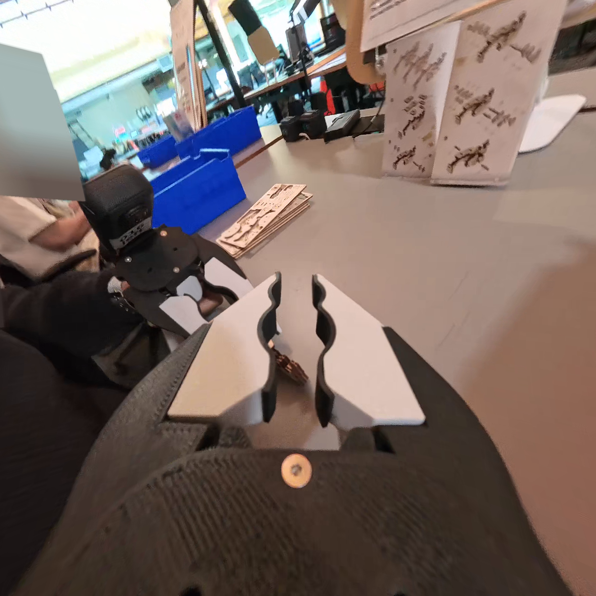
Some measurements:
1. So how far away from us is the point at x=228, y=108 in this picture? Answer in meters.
3.75 m
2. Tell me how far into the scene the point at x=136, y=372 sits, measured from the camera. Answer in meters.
1.38 m
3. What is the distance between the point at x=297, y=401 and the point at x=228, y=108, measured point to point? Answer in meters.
4.72 m
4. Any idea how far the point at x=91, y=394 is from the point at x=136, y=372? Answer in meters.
1.33 m
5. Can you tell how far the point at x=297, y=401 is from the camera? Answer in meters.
0.21 m
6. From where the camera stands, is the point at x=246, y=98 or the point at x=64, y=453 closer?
The point at x=64, y=453
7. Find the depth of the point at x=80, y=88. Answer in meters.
4.31 m
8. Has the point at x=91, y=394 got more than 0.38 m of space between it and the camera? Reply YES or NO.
NO
